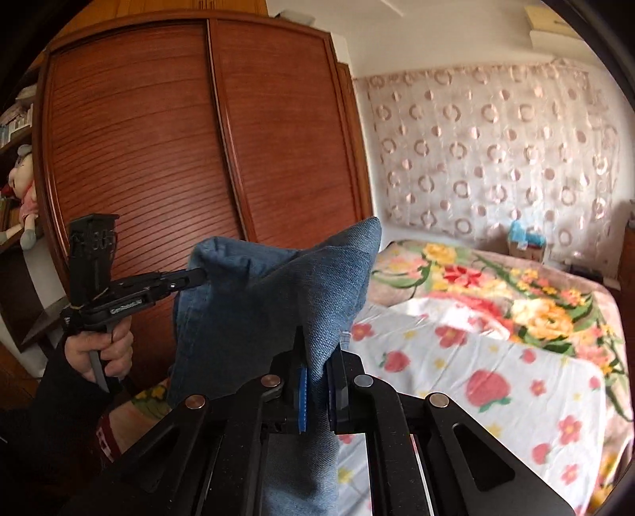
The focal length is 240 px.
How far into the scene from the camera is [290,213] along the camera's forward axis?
1.03 meters

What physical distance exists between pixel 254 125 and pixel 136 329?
0.83 m

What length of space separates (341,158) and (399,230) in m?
1.32

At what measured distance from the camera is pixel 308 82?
92.1 cm

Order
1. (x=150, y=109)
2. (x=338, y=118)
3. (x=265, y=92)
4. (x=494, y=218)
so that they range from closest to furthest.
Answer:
(x=150, y=109)
(x=265, y=92)
(x=338, y=118)
(x=494, y=218)

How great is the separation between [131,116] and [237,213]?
0.53 meters

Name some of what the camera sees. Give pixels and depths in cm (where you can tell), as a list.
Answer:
- pants (286,302)
- bed (496,357)
- wooden wardrobe (179,159): 66.7 cm

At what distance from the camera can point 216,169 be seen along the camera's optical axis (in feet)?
2.53

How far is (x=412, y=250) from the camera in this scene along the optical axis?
1.40m

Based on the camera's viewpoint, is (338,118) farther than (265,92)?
Yes

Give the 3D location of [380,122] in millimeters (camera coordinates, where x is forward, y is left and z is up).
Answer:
(1844, -604, 1358)

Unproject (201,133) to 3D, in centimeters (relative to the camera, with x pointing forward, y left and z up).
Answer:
(69.2, 37.0, 49.0)

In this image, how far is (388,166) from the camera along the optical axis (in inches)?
80.36

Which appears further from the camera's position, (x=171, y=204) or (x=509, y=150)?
(x=509, y=150)

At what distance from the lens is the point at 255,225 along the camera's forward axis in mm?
921

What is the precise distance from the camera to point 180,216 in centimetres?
72.1

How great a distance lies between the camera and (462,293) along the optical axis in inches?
38.63

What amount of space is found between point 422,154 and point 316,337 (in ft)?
7.11
